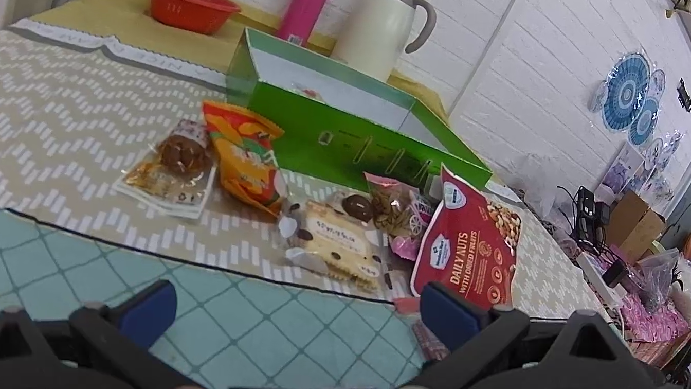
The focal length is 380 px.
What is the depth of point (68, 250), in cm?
16.7
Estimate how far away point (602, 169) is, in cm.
116.7
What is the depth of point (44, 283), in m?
0.146
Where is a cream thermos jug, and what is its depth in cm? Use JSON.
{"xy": [373, 38], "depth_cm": 70.3}
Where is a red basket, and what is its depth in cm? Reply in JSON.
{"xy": [178, 10], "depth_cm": 56.0}
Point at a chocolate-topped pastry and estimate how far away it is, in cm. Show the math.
Location: (356, 205)
Edges: (343, 199), (372, 213)
Apparent span = sqrt((372 - 343)**2 + (213 - 199)**2) = 32 px
Real span ~ 2.7 cm
Distance from the camera = focal length * real span / apparent span = 380 * 2.7 / 32 = 32.1 cm
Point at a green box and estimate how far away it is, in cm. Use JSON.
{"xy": [361, 126], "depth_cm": 32.2}
